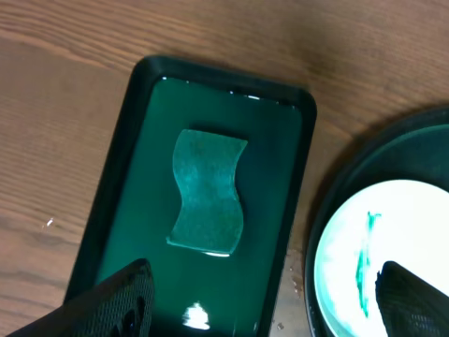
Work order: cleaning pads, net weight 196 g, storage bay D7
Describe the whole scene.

A green tray with a dark rim sits on a brown wood-grain surface, holding a wavy green piece that looks like a sponge. To the right, a white round dish with a teal mark or object on it rests in a larger dark round dish. Dark gripper fingers show at the bottom edge.

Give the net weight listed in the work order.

196 g

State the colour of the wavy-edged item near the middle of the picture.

Dark green

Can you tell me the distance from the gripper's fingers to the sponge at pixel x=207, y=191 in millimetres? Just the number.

205

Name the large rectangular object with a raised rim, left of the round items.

A tray

